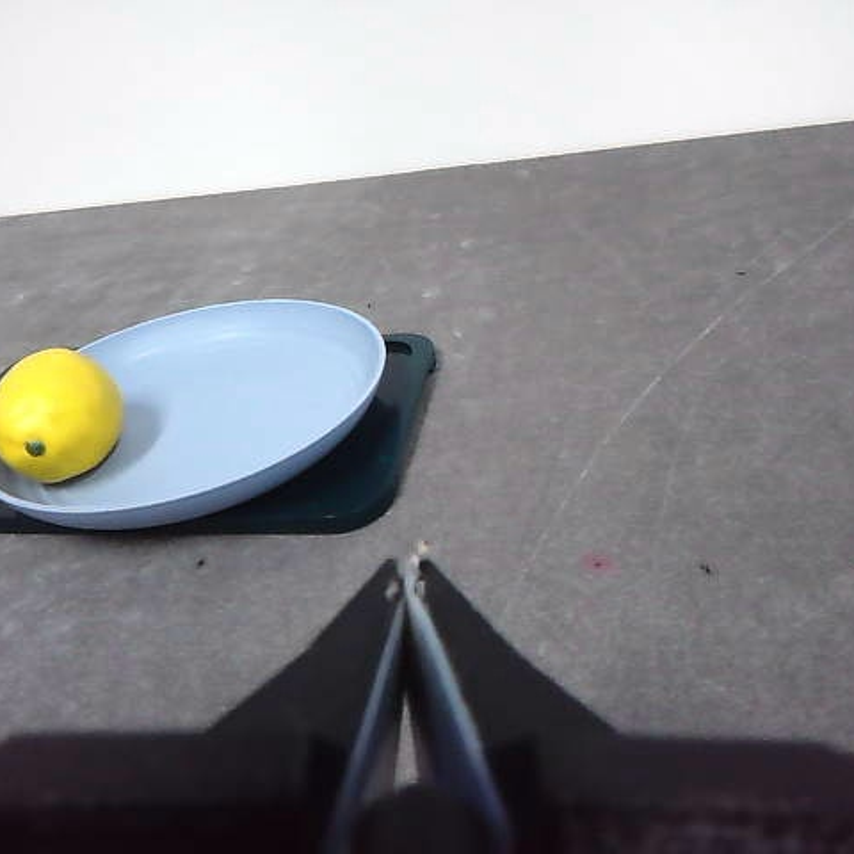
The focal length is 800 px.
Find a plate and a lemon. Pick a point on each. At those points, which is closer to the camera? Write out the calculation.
Plate: pixel (241, 392), depth ≈ 42.2 cm
Lemon: pixel (56, 410), depth ≈ 35.0 cm
Compare the depths: 35.0 < 42.2
Answer: lemon
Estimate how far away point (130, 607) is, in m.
0.316
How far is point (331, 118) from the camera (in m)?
0.742
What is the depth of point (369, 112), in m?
0.735
